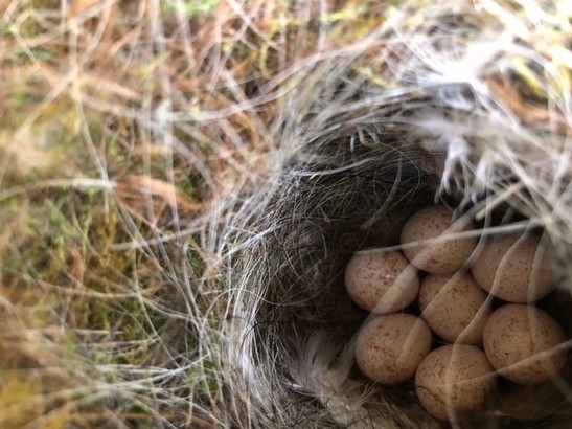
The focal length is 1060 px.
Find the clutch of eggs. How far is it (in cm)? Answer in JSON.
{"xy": [456, 313], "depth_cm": 19.0}
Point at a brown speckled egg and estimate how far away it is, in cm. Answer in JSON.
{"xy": [524, 343], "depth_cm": 17.9}
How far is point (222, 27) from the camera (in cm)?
16.1
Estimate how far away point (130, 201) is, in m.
0.163
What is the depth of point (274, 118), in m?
0.163
